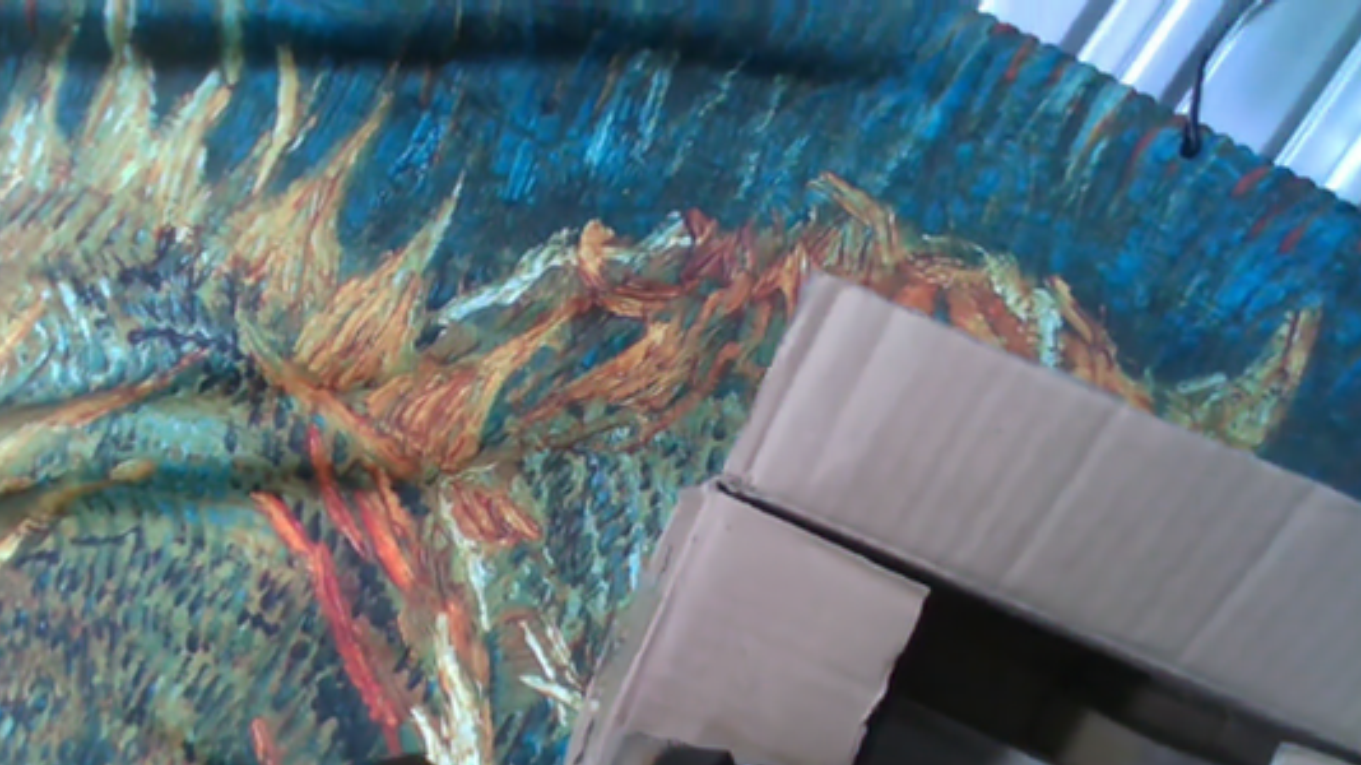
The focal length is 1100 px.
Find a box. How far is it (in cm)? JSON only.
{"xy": [931, 447], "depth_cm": 25.0}
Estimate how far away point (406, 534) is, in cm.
40.8
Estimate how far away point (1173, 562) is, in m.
0.244
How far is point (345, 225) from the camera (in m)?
0.416
